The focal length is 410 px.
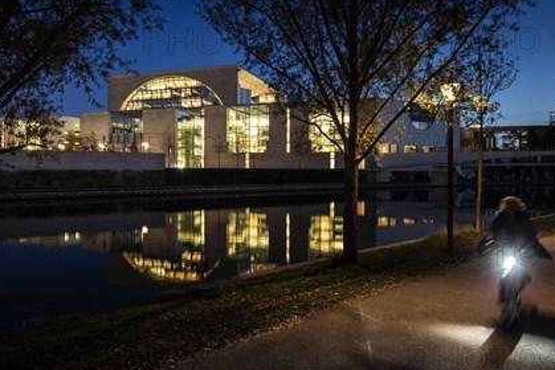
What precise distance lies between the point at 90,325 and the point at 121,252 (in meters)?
8.46

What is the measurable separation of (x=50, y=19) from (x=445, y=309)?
7.43 m

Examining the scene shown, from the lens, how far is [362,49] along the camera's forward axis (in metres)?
10.9

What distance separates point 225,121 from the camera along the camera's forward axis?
7538 centimetres

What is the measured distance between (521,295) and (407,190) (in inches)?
2257

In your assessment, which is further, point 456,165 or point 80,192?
point 456,165

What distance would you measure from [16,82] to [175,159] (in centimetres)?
7288

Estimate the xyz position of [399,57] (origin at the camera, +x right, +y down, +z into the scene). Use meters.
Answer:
(3.25, -3.40, 11.01)

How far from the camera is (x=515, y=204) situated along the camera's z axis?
697cm

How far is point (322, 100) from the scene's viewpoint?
11351 millimetres

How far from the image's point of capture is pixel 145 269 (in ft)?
38.7

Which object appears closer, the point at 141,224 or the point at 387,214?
the point at 141,224

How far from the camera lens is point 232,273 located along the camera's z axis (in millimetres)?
11722

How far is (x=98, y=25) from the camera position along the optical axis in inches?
237

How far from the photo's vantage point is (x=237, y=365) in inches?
182

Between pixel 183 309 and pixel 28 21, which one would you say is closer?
pixel 28 21

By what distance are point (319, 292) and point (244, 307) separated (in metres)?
1.57

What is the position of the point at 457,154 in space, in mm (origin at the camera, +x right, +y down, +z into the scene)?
(32286, -5472, 74153)

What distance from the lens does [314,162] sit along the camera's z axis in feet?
229

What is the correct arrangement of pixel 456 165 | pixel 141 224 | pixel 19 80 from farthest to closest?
pixel 456 165 → pixel 141 224 → pixel 19 80

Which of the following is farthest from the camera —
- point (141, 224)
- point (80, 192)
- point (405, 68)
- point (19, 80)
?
point (80, 192)

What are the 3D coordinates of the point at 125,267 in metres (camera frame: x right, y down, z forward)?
(-4.49, 2.42, 12.09)

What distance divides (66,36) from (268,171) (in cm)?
5397
